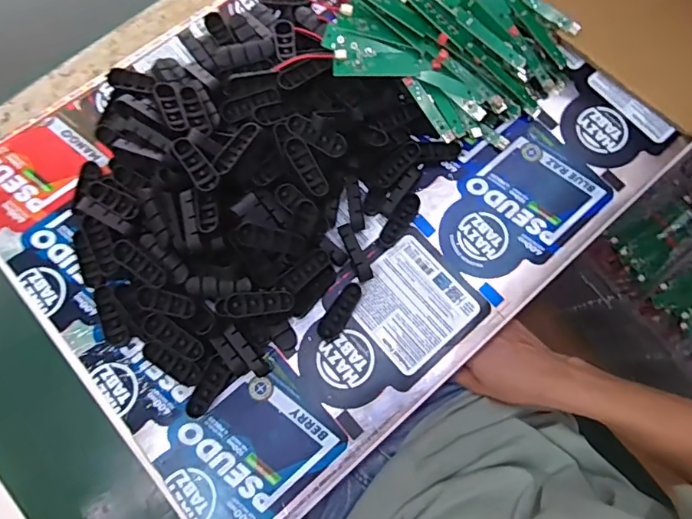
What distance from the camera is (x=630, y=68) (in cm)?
58.2

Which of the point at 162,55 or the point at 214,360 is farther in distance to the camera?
the point at 162,55

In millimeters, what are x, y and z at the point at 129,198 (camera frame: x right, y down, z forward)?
(-166, -46, 385)

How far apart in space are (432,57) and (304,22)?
0.387ft

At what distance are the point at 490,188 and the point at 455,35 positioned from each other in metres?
0.123

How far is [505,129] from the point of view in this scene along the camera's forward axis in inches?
16.53

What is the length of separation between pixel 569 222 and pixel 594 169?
54 millimetres

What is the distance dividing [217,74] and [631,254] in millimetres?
605

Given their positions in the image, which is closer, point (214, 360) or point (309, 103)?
point (214, 360)

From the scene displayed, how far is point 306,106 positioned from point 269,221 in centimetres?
10.7

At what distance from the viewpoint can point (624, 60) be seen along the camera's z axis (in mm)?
580

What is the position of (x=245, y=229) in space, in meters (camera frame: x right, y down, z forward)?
(-0.071, -0.021, 0.354)

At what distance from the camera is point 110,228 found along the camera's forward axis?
374 millimetres

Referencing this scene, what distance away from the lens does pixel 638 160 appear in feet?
1.363

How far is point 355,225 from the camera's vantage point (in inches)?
15.39

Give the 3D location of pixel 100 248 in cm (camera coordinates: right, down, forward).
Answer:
(-18.4, -0.9, 37.8)

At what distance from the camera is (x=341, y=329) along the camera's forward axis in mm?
379

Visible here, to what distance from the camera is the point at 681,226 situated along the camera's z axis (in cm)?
72.7

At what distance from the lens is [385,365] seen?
37.4 centimetres

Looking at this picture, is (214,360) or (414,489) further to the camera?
(414,489)

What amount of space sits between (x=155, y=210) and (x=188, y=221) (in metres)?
0.031
